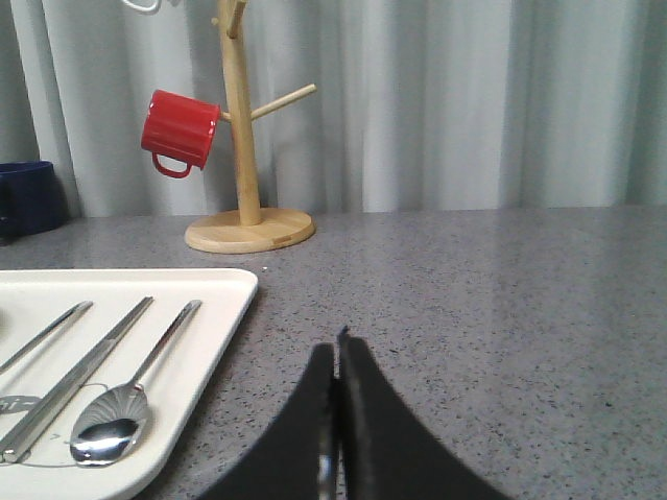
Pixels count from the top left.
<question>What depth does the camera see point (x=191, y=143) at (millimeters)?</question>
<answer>521 mm</answer>
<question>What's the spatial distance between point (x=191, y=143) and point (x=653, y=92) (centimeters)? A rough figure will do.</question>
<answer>54 cm</answer>
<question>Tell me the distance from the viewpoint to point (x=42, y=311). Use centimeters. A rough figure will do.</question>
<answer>42 cm</answer>
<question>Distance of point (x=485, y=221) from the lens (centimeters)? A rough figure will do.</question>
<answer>62 cm</answer>
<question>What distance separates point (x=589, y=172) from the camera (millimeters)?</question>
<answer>652 mm</answer>
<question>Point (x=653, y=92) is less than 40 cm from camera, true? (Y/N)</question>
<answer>N</answer>
